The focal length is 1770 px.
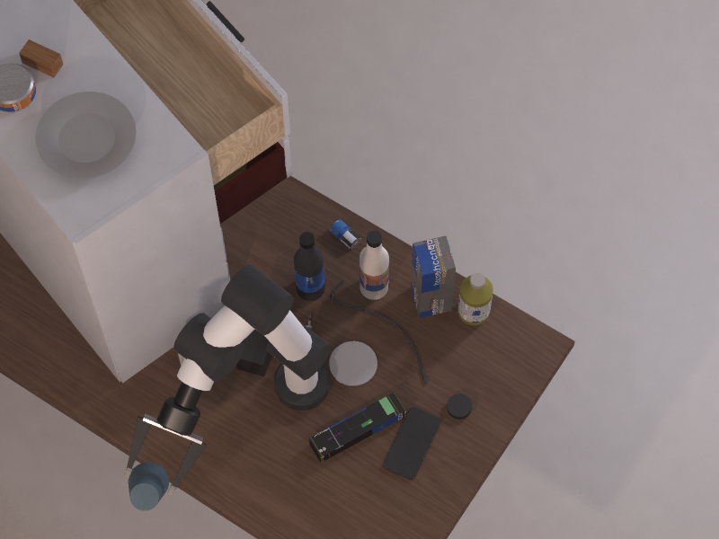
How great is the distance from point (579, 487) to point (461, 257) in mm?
685

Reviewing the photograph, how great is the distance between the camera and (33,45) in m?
3.168

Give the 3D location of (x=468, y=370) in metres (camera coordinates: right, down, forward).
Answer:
(0.223, 0.207, 3.616)

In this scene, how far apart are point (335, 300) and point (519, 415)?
45.0 cm

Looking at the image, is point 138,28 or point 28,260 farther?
point 28,260

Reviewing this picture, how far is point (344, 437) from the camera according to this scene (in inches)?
138.51

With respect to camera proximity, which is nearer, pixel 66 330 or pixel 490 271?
pixel 66 330

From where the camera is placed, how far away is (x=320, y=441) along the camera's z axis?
3.515 m

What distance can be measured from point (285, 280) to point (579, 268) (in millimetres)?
1142

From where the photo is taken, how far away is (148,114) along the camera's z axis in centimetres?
314.5

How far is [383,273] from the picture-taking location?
3586 millimetres

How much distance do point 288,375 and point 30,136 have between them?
72.4 centimetres

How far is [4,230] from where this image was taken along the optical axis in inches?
145.10

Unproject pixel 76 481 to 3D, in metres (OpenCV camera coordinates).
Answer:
(-0.694, 0.522, 4.343)

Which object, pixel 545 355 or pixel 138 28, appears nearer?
pixel 138 28

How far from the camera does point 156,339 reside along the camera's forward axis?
3.557m

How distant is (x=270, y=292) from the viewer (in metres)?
3.023

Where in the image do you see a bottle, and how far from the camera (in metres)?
[374, 268], 3.556 metres
